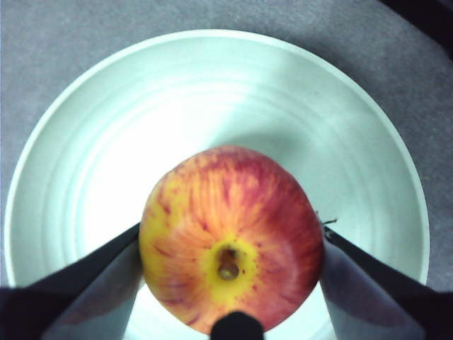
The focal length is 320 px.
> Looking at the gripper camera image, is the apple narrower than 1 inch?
no
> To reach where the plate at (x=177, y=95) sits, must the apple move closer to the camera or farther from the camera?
farther
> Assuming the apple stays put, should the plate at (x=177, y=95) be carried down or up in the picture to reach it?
down
